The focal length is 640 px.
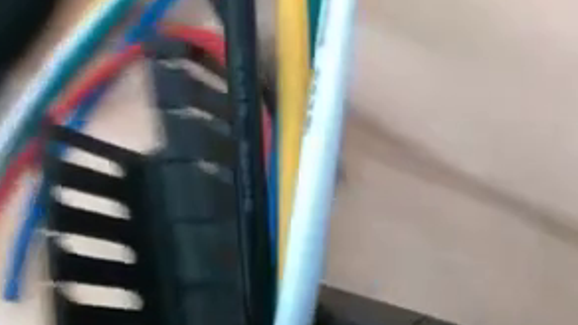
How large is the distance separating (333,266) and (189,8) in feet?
0.343

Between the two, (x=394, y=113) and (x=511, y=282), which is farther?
(x=394, y=113)

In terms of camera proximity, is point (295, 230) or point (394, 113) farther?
point (394, 113)

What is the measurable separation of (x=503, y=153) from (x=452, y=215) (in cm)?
1.7

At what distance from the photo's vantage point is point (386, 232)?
160 millimetres

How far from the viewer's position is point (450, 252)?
0.150m

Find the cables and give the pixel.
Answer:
(289, 139)

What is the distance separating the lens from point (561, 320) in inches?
5.33

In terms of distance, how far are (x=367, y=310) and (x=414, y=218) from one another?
0.081 meters

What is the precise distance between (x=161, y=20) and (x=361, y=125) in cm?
9.2

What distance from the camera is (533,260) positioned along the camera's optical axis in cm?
14.1

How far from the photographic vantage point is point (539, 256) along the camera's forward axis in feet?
0.462

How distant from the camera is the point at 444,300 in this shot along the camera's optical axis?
5.83 inches

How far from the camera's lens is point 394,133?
0.541 feet

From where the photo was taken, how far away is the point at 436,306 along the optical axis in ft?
0.488

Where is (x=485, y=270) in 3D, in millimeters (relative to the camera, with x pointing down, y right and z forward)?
(24, 42, 145)

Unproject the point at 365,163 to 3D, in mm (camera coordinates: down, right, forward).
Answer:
(0, 19, 167)

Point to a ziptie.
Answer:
(234,94)
